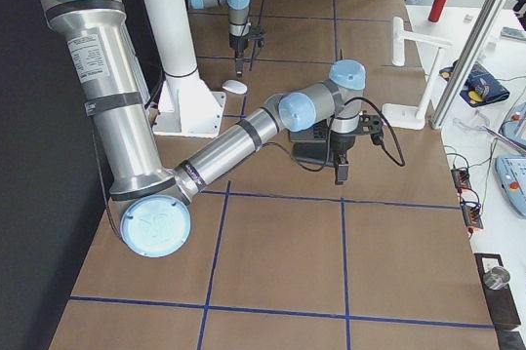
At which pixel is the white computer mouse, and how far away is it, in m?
(234, 86), 1.565 m
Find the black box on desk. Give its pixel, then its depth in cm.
(496, 278), 107.9 cm
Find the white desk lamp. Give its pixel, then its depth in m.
(393, 115), 1.453 m
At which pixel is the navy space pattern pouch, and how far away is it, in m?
(479, 87), 1.726 m
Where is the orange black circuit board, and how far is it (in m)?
(461, 176), 1.384 m
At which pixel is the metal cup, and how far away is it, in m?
(497, 277), 1.082 m
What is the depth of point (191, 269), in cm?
108.9
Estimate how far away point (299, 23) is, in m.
1.90
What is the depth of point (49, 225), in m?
1.07
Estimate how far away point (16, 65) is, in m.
0.86
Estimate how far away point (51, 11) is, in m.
0.53
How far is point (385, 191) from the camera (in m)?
1.26
